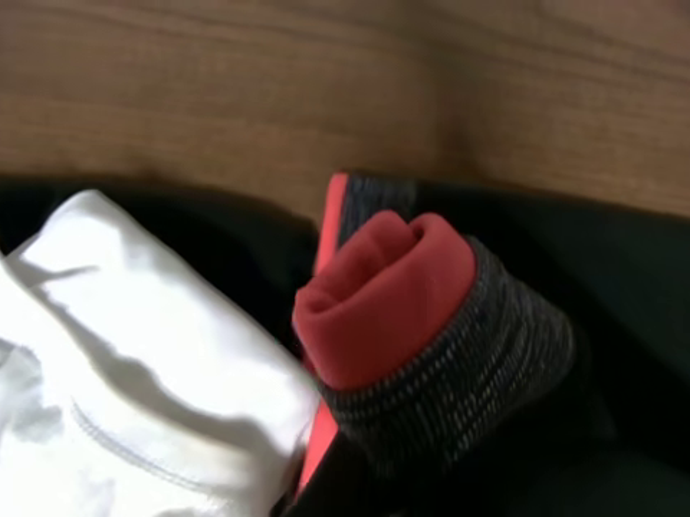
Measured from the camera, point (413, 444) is 0.07 m away.
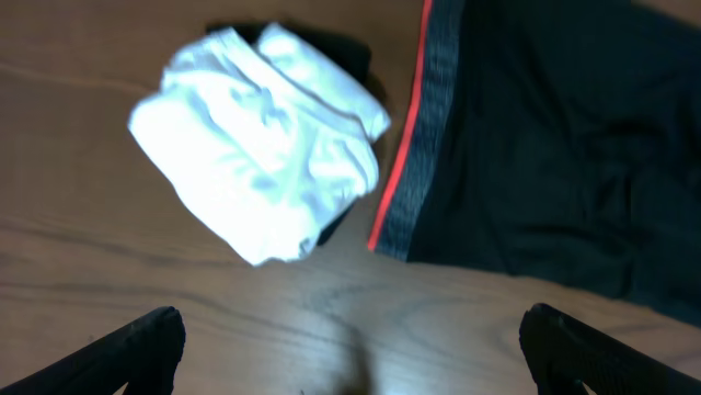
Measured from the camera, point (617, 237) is 0.39 m away.
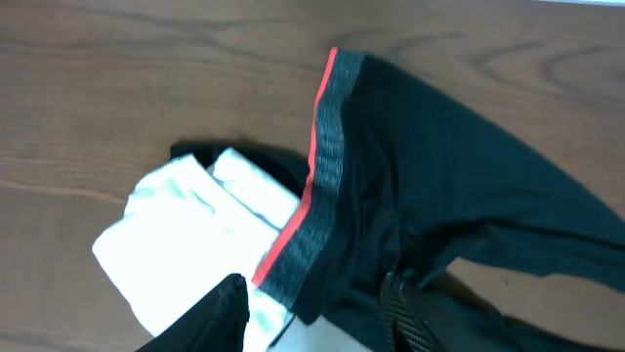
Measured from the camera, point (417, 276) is 0.39 m away.
